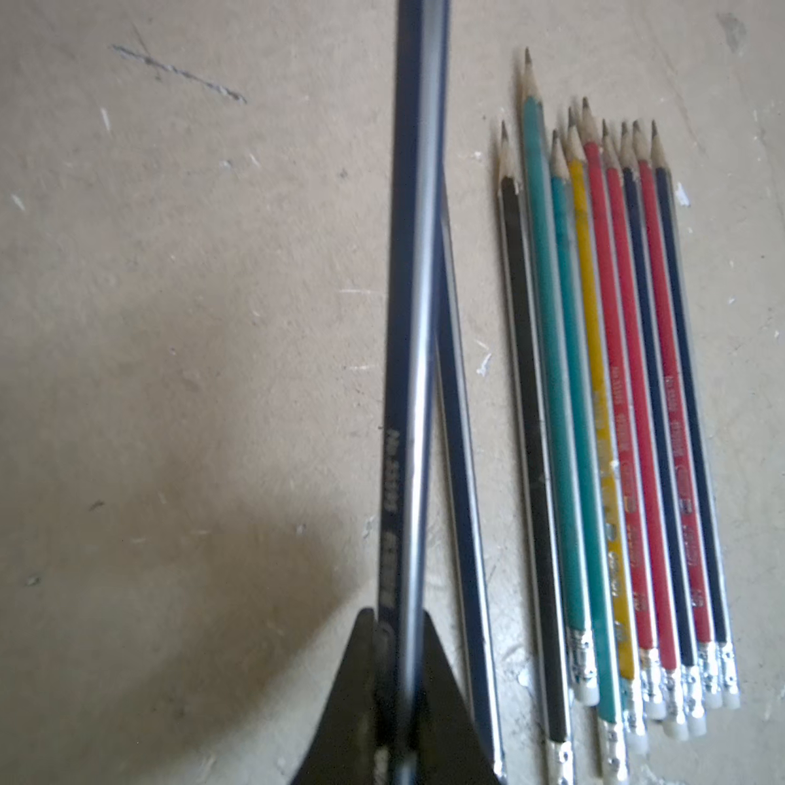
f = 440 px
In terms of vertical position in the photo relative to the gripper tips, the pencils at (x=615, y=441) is further up.
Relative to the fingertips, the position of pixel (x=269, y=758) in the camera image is lower.
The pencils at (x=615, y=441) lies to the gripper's right.
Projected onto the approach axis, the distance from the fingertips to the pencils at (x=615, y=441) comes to 5.5 cm.
